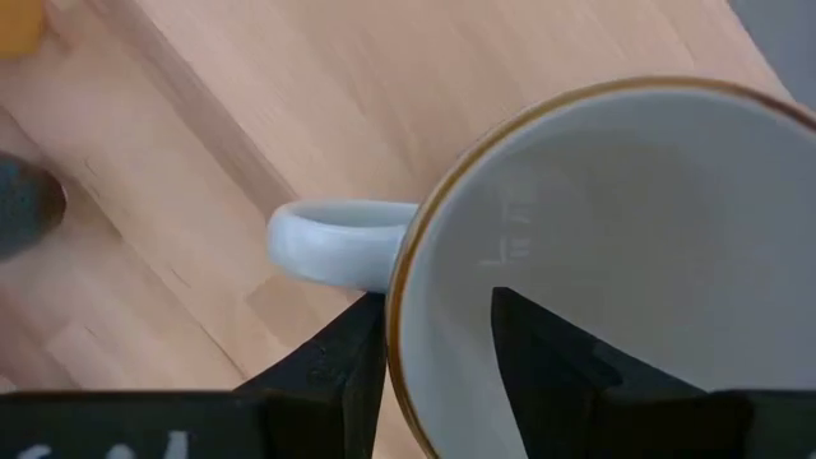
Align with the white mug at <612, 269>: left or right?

right

